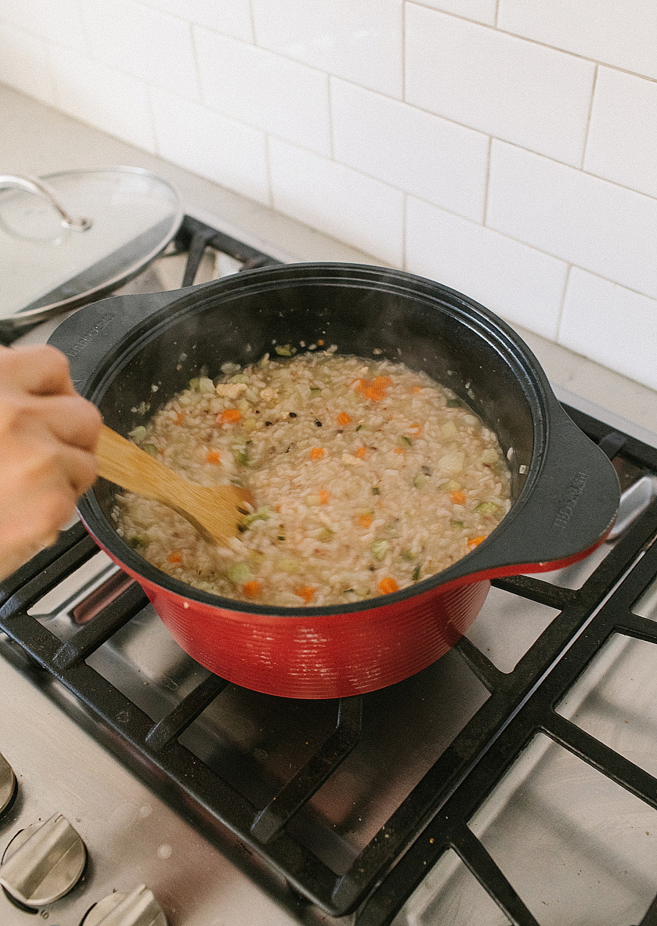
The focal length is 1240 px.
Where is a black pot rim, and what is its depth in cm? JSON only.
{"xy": [535, 387], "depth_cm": 64.8}
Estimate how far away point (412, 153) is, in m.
0.83
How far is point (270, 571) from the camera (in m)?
0.69
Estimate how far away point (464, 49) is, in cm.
75.3
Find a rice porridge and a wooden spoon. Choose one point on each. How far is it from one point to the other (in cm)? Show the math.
Rice porridge: pixel (320, 480), depth ≈ 74.3 cm
Wooden spoon: pixel (171, 487), depth ≈ 64.3 cm
Difference across the image ≈ 7.7 cm
Depth difference = 74.3 - 64.3 = 10.0 cm
Total distance = √(difference across the image² + depth difference²) = √(7.7² + 10.0²) = 12.6 cm
